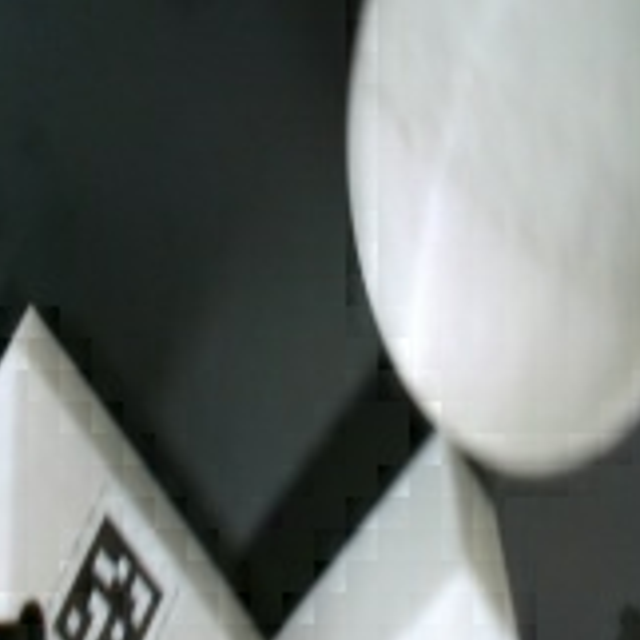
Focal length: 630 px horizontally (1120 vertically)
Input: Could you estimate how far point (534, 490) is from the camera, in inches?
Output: 6.6
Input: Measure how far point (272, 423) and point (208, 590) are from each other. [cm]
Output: 3.3
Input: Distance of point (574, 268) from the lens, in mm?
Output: 86
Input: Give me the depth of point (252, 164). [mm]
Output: 147
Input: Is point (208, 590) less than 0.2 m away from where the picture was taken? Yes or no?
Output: yes
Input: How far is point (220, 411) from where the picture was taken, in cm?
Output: 16.5
